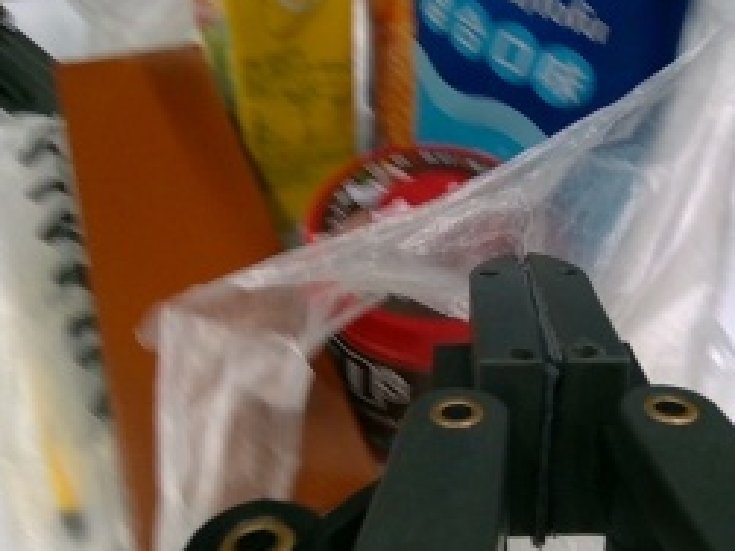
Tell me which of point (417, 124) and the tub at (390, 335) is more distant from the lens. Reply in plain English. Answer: Out of point (417, 124) and the tub at (390, 335), the one further from the camera is point (417, 124).
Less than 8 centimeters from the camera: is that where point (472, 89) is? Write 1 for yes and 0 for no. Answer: 0
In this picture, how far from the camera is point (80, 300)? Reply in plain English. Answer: The distance from the camera to point (80, 300) is 20.3 centimeters.
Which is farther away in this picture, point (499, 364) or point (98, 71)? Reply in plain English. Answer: Of the pair point (499, 364) and point (98, 71), the one farther out is point (98, 71).
